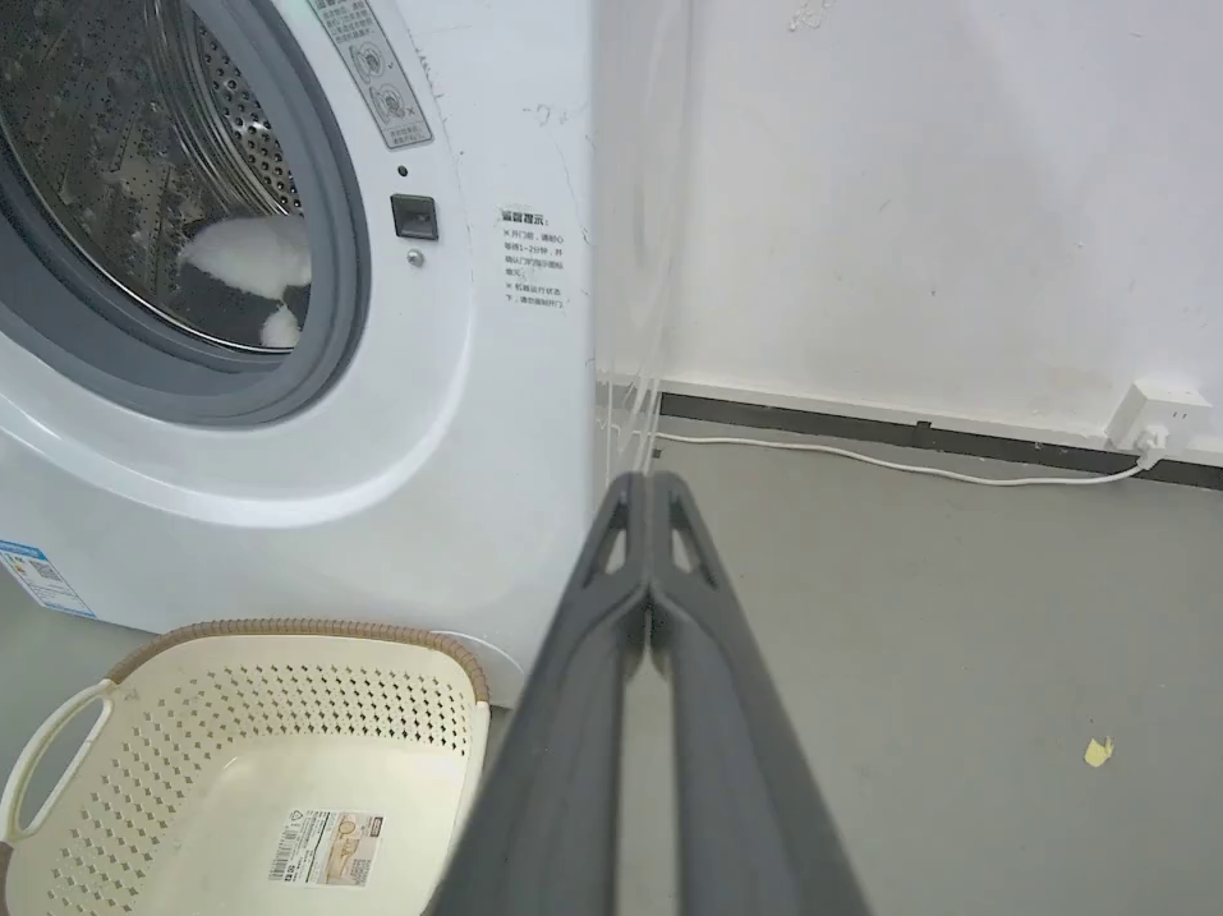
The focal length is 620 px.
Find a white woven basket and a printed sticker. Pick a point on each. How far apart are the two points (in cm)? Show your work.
White woven basket: at (258, 800), depth ≈ 52.9 cm
Printed sticker: at (326, 834), depth ≈ 51.0 cm
Gap across the image ≈ 7.1 cm
Depth gap = 52.9 − 51.0 = 1.9 cm
Total distance = √(gap across the image² + depth gap²) = √(7.1² + 1.9²) = 7.3 cm
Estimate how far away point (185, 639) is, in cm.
49.1
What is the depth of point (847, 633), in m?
0.702
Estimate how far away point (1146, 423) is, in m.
0.835
